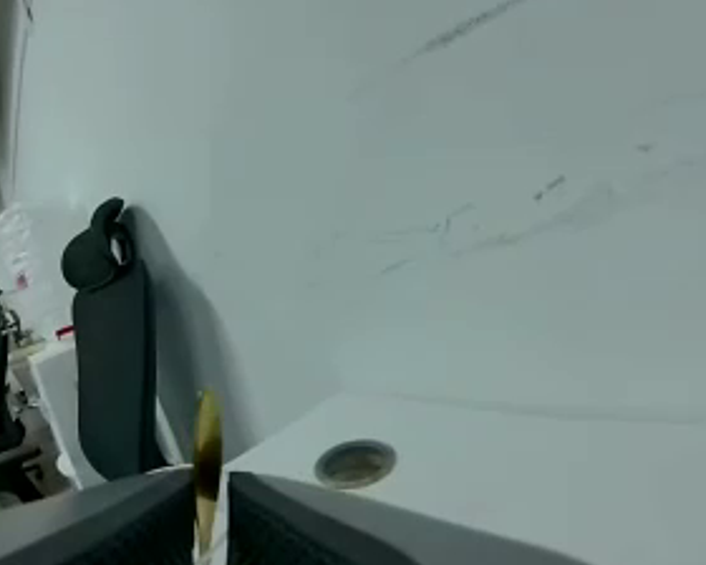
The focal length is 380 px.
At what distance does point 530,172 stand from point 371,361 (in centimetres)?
25.1

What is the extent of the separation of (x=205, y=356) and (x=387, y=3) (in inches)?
25.43

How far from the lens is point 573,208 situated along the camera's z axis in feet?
0.906

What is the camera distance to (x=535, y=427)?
30.3 centimetres

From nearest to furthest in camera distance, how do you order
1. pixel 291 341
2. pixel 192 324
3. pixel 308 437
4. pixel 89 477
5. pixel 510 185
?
pixel 510 185 < pixel 308 437 < pixel 291 341 < pixel 192 324 < pixel 89 477

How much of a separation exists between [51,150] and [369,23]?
1.457 m

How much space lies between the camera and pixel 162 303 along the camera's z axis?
772mm

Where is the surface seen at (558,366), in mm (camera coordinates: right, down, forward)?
(169, 66, 312)

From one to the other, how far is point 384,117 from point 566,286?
20.6cm

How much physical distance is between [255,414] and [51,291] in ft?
2.742

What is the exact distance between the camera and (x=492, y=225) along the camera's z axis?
318 mm

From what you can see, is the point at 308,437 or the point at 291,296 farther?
the point at 291,296

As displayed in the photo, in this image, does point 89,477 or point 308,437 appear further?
point 89,477

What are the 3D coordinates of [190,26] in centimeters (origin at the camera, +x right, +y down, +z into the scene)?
(-21.0, -37.7, 45.7)

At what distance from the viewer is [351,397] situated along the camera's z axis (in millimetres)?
445

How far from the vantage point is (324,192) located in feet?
1.355

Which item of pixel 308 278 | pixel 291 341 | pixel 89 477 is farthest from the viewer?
pixel 89 477

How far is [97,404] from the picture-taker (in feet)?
2.397

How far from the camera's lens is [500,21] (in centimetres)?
26.1

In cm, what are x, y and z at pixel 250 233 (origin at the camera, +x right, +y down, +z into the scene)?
(-13.7, -6.9, 50.9)

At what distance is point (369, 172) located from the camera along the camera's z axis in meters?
0.371

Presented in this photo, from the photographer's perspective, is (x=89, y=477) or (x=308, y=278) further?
(x=89, y=477)

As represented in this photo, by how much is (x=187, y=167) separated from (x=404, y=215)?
0.388m
